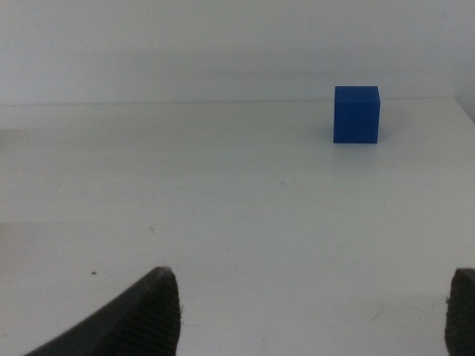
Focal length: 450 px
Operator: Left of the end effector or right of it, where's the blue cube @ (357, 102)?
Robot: Right.
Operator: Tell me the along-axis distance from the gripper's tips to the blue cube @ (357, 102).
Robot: About 0.388 meters.
